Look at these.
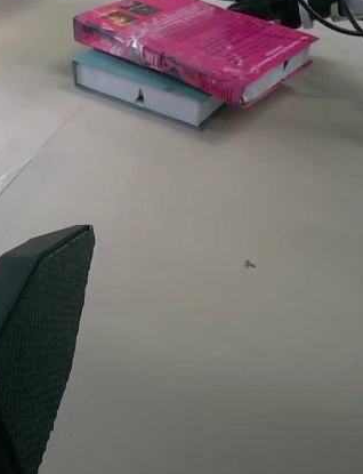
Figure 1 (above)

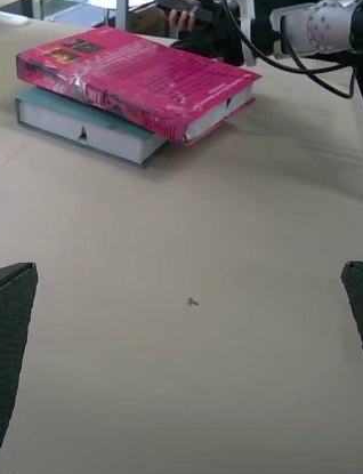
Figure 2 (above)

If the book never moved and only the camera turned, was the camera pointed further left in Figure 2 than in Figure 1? no
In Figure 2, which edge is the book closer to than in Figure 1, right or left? left
